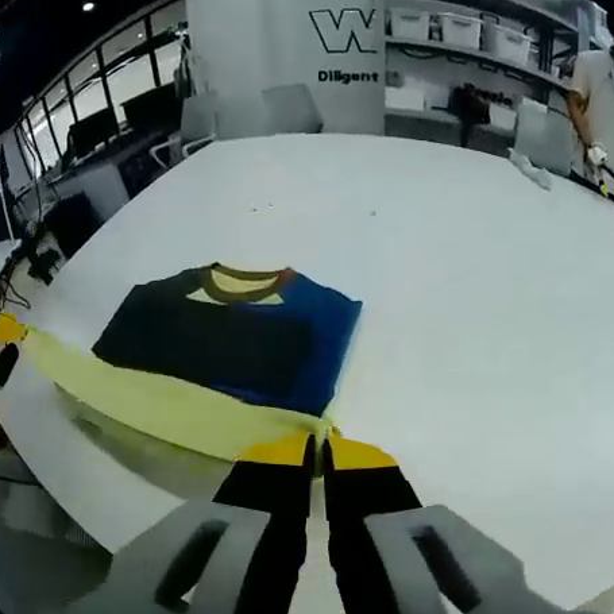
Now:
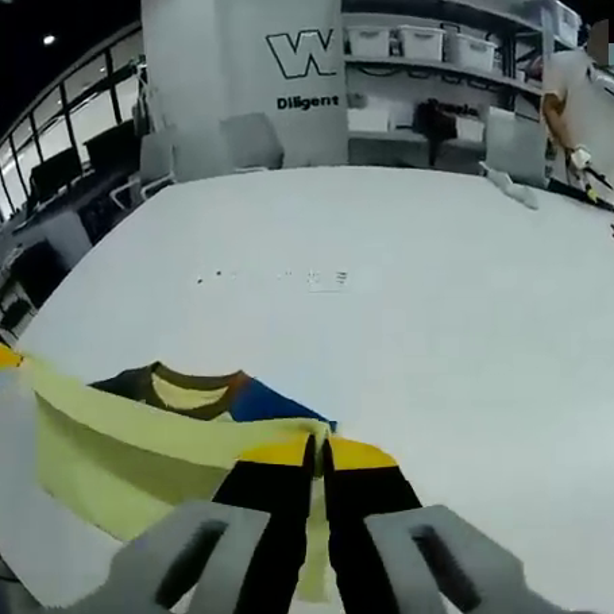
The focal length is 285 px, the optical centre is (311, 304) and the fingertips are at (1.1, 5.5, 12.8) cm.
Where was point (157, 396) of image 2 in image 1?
[215, 284]
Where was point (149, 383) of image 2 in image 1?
[209, 276]
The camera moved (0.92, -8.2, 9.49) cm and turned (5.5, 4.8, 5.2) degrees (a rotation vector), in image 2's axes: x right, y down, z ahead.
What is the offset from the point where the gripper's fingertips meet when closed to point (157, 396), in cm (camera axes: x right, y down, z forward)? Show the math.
Same point in image 1: (215, 284)
Lens distortion: too large to triangulate
Depth by eye ≈ 28.1 cm
Right of the camera ≈ -17.7 cm
Down from the camera ≈ 10.5 cm
From the fingertips = (right, down, depth) - fingertips = (-17.7, 10.5, 28.1) - (1.1, 5.5, 12.8) = (-18.8, 5.0, 15.3) cm
Between the fingers? no
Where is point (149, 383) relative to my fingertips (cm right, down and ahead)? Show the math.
Same point in image 1: (209, 276)
Lens distortion: too large to triangulate
Depth by eye ≈ 29.4 cm
Right of the camera ≈ -19.6 cm
Down from the camera ≈ 9.6 cm
From the fingertips = (right, down, depth) - fingertips = (-19.6, 9.6, 29.4) - (1.1, 5.5, 12.8) = (-20.7, 4.1, 16.6) cm
Between the fingers? no
